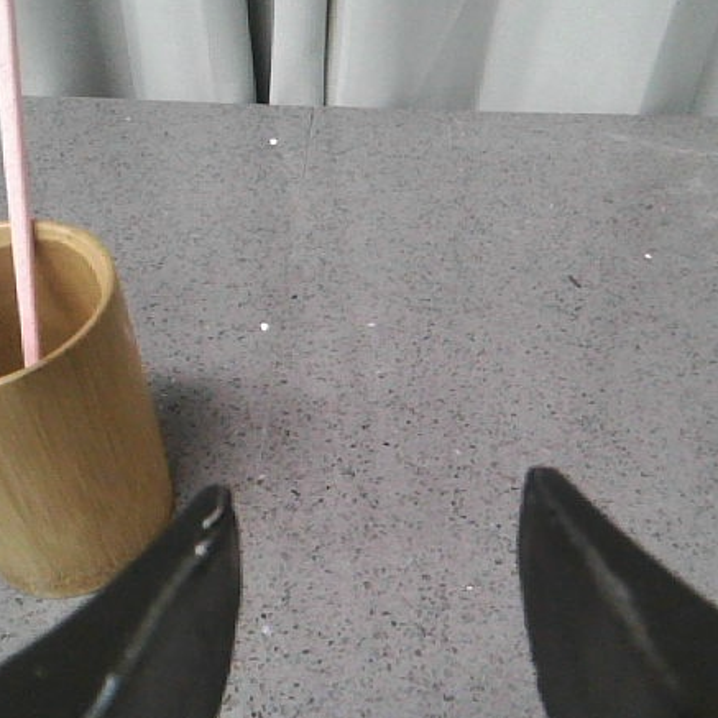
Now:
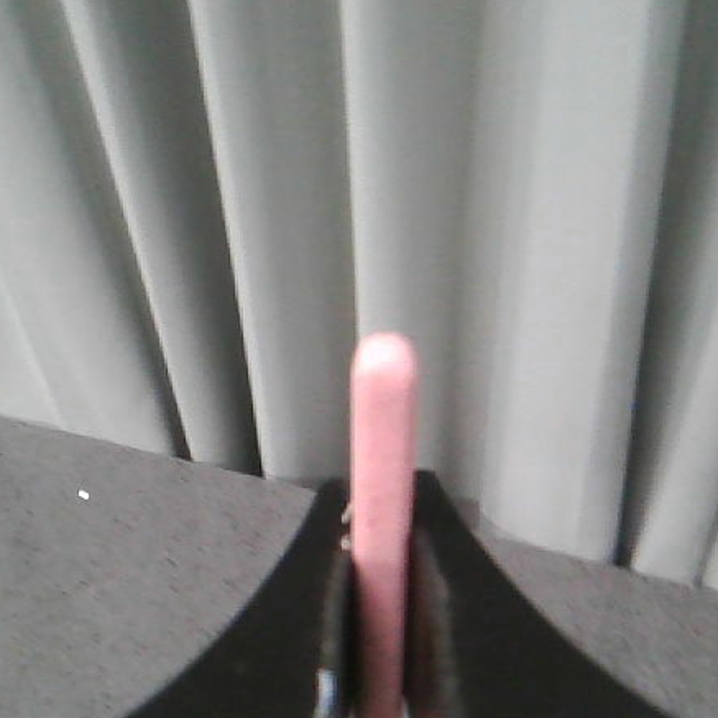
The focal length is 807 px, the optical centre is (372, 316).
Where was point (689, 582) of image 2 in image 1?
[318, 108]
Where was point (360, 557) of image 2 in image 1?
moved
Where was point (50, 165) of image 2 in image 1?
out of view
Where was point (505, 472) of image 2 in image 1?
[141, 34]
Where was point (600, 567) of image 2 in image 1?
[241, 109]
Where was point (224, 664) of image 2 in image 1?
on the gripper
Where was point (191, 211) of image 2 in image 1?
out of view
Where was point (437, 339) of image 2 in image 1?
out of view
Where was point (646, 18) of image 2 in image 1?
out of view
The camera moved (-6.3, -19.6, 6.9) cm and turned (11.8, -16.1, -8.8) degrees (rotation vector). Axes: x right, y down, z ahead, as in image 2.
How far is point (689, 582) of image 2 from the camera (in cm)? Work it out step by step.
Same point in image 1: (318, 108)
Lens distortion: small
Corrected for the turn = (318, 108) rotated by (-11.8, 16.1, 8.8) degrees = (565, 288)
Disparity in y = 288 - 582 = -294 px
Pixels from centre = 288 - 316 = -28 px
Depth = (focal length × move down - pixels from centre × move ahead) / disparity = (807 × (-19.6) - (-28) × 6.9) / (-294) = (-15817.2 - (-193.2)) / (-294) = -15624 / (-294) = 53.1 cm
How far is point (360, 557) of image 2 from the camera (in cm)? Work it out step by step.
Same point in image 1: it moved, so can't triangulate
Estimated depth ≈ 9.0 cm
